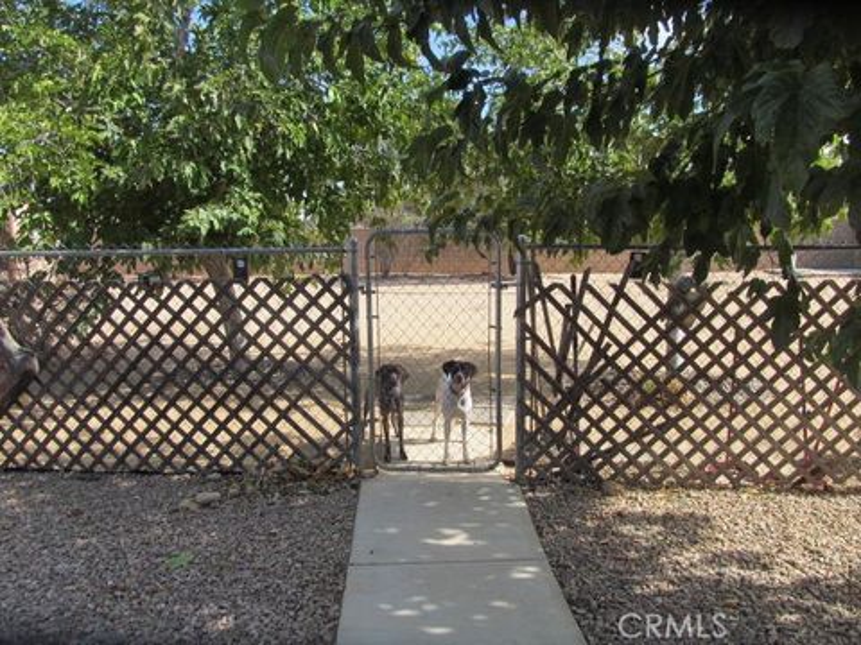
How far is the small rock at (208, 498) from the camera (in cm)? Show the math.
Edge pixels: (192, 500), (221, 497)
True size: about 18.0 cm
Apparent size = sqrt((221 - 192)^2 + (500 - 497)^2) = 29 px
Focal length: about 820 px
Distance from the camera = focal length * true size / apparent size = 820 * 18.0 / 29 = 509.0 cm
